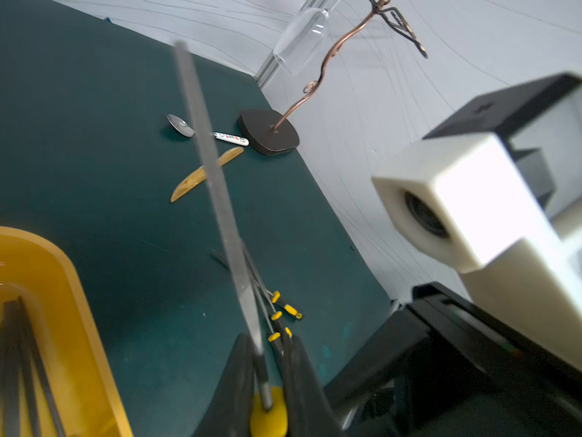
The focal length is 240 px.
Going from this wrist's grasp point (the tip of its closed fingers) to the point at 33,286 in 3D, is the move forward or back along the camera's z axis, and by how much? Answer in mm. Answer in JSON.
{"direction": "forward", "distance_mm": 87}

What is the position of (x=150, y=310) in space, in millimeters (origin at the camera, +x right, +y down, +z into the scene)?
(-149, 90, 246)

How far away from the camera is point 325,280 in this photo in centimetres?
49.0

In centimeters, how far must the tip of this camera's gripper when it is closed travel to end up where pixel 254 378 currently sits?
1.4

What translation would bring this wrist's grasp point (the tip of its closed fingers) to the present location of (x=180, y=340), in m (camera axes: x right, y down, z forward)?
(-0.111, 0.073, 0.158)

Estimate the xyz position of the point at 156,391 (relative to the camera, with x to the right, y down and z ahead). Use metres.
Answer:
(-0.125, 0.150, 0.220)

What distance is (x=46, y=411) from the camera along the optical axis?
0.546 feet

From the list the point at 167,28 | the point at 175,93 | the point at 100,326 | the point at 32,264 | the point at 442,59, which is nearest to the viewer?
the point at 32,264

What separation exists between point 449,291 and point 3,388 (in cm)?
28.6

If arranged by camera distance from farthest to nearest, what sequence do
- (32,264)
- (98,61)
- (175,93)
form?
(175,93) > (98,61) > (32,264)

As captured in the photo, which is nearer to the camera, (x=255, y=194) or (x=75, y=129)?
(x=75, y=129)

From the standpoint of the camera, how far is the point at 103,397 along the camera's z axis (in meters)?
0.155

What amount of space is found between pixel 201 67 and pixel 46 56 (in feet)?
1.016

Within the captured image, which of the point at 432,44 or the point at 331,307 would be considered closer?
the point at 331,307

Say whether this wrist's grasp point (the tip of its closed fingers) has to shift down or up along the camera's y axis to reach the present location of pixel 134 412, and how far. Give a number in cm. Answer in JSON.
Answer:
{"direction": "down", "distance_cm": 10.8}

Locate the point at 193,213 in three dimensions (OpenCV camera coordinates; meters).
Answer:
(-0.142, -0.007, 0.343)

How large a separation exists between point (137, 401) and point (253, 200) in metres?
0.314

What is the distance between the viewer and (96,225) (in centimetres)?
24.5

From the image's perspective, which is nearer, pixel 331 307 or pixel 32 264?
pixel 32 264

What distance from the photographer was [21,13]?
0.289m

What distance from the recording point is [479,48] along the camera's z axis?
1.638 feet

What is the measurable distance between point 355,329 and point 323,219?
0.771 feet

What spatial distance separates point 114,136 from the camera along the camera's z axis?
0.308m

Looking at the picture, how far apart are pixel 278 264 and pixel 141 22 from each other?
0.499 m

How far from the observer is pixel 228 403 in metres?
0.062

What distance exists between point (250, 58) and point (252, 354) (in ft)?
2.472

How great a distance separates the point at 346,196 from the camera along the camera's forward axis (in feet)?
2.242
